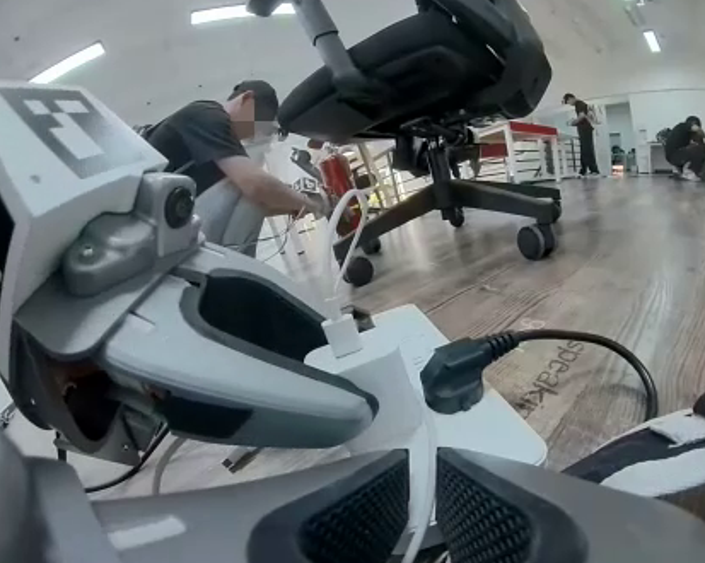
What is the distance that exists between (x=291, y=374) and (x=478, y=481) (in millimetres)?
74

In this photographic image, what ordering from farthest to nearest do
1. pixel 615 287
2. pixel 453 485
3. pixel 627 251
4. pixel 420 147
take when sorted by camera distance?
pixel 420 147 → pixel 627 251 → pixel 615 287 → pixel 453 485

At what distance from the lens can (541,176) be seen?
9.494 feet

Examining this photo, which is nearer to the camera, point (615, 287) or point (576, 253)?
point (615, 287)

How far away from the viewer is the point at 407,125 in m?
0.458

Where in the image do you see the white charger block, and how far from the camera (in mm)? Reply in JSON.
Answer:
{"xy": [379, 396], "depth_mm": 106}

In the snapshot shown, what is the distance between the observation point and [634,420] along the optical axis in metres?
0.075

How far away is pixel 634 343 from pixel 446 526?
20.6cm

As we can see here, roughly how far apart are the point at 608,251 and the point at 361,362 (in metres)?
0.473

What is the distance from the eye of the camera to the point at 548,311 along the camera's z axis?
217mm

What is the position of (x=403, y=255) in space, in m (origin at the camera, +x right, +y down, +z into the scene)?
(0.138, -0.075, 0.706)

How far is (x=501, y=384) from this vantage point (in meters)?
0.156

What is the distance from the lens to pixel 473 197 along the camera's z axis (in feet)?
1.660

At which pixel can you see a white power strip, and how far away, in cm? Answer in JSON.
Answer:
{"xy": [480, 423], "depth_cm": 10.2}

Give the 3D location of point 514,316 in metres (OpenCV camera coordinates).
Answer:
(0.170, 0.034, 0.234)

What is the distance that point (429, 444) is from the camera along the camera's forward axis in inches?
4.14

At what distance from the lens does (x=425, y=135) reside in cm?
54.2

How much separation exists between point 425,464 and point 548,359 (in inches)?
5.35

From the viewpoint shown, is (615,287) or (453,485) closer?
(453,485)

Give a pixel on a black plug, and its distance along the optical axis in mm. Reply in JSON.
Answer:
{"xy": [461, 376], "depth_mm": 116}
